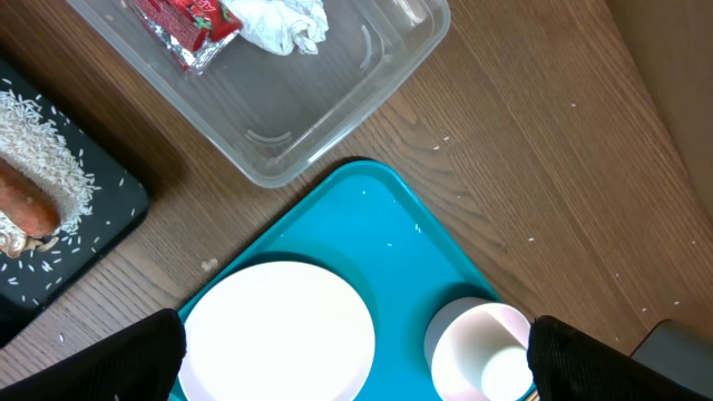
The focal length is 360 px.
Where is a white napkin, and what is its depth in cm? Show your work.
Position in the image: (285, 22)
Endpoints: (244, 27), (328, 27)
Size in pixels = 328 - 244 = 84 px
Physical size ~ 6.5 cm
Distance = focal length * physical size / size in pixels = 360 * 6.5 / 84 = 27.9 cm
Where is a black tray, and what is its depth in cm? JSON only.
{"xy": [119, 201], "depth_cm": 29.9}
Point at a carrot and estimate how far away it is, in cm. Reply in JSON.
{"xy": [28, 207], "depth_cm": 27.7}
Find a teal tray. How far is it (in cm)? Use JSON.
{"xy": [360, 228], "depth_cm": 36.5}
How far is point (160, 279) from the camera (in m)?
0.328
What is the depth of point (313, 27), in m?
0.285
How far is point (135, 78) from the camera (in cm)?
29.9
